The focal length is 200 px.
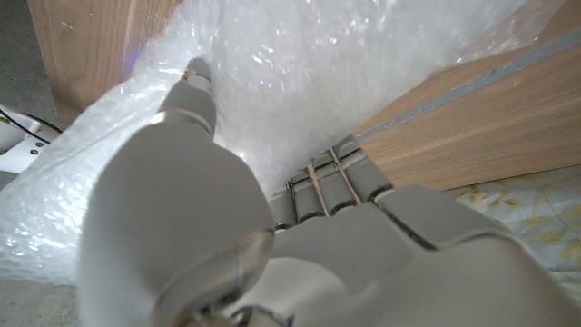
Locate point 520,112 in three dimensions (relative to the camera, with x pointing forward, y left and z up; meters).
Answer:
(0.282, -0.328, 0.072)

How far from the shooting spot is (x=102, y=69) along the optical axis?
0.335 m

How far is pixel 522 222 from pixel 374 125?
281mm

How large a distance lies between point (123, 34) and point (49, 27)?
118 millimetres

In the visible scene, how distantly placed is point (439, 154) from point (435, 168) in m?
0.042

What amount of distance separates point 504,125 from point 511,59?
0.378 feet

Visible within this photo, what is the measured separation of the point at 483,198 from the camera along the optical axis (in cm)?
38.6

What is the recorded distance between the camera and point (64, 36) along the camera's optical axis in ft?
0.978

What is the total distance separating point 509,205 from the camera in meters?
0.352

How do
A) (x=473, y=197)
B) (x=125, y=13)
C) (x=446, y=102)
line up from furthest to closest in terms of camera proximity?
(x=473, y=197) → (x=446, y=102) → (x=125, y=13)

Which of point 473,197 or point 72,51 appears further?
point 473,197

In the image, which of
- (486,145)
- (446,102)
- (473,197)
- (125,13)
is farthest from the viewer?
(473,197)

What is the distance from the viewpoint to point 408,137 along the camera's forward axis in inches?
13.92

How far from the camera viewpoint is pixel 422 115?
314mm

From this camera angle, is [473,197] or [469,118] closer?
[469,118]

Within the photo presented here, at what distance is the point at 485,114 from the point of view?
0.968ft

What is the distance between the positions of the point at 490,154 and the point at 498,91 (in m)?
0.142

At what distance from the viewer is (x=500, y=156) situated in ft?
1.164

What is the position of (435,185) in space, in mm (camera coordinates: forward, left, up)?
(458, -339, -35)

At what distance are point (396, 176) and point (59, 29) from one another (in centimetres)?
62.8

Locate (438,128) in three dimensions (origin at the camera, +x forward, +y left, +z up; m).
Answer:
(0.329, -0.248, 0.060)

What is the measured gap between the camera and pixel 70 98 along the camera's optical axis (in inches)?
16.09

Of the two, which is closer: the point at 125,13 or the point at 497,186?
the point at 125,13
